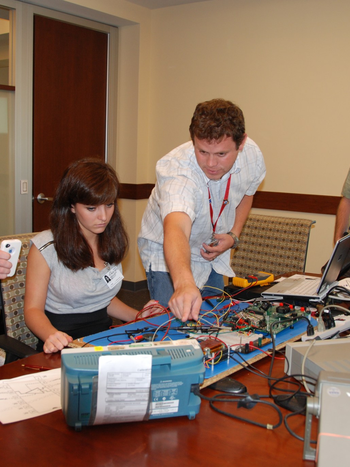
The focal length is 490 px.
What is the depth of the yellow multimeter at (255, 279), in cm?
220.9
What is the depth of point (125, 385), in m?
1.009
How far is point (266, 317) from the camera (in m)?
1.674
